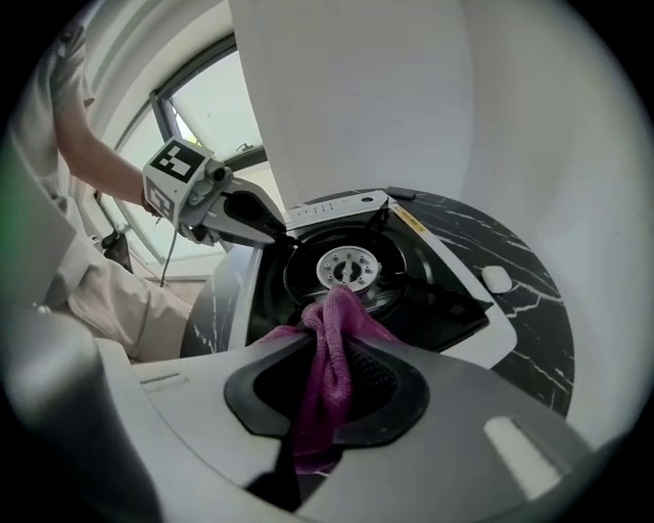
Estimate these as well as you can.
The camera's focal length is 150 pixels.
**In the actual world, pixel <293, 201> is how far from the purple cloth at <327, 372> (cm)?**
87.5 centimeters or so.

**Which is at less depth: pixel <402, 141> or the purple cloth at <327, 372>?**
The purple cloth at <327, 372> is closer.

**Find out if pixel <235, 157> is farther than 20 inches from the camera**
Yes.

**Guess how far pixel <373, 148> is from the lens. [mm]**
The camera is 626 millimeters from pixel <373, 148>.

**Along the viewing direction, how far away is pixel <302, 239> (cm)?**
Approximately 22.1 centimeters.

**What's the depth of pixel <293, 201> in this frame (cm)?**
Roughly 83.7 centimeters from the viewpoint.

